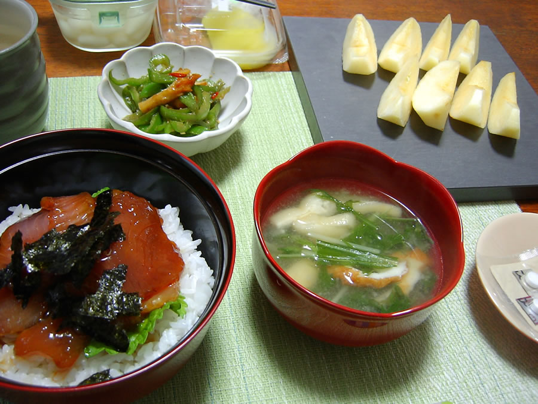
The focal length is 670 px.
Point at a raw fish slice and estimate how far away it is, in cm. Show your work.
Position in the image: (141, 248)
Opposite edges: (123, 192), (162, 302)
Size in pixels = sqrt((162 - 123)**2 + (302 - 192)**2) = 117 px
Actual size ~ 6.0 cm
Depth = focal length * actual size / size in pixels = 670 * 6.0 / 117 = 34.4 cm
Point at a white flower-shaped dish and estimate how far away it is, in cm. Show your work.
Position in the image: (195, 64)
Opposite edges: (101, 79), (251, 104)
Size in pixels = sqrt((251 - 101)**2 + (104 - 79)**2) = 152 px
Actual size ~ 11.2 cm
Depth = focal length * actual size / size in pixels = 670 * 11.2 / 152 = 49.4 cm
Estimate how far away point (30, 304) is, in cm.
32.3
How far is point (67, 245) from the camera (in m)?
0.33
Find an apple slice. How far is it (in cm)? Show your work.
Position in the image: (399, 94)
Opposite edges: (389, 121), (415, 55)
Size in pixels = sqrt((415 - 389)**2 + (121 - 55)**2) = 71 px
Actual size ~ 5.4 cm
Depth = focal length * actual size / size in pixels = 670 * 5.4 / 71 = 51.0 cm
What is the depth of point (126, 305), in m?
0.32
